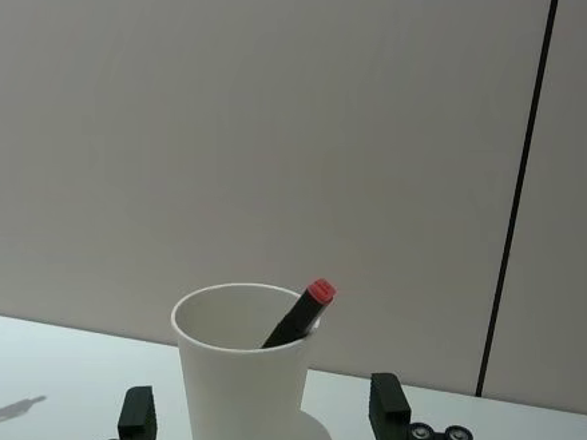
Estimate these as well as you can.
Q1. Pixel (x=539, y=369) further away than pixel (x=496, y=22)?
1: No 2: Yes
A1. 2

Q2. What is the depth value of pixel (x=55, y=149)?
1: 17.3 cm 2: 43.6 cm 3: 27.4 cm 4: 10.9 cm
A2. 2

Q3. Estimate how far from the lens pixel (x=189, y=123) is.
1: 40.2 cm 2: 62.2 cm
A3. 1

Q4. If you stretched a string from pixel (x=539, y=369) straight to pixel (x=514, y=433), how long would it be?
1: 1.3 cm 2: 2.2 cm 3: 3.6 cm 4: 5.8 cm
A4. 4

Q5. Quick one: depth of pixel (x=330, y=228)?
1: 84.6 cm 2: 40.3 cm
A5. 2

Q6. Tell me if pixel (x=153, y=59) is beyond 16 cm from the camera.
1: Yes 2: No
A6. 1

